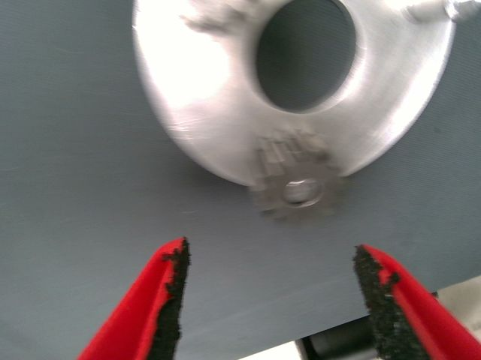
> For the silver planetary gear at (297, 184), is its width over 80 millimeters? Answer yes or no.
no
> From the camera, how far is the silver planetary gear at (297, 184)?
5 inches
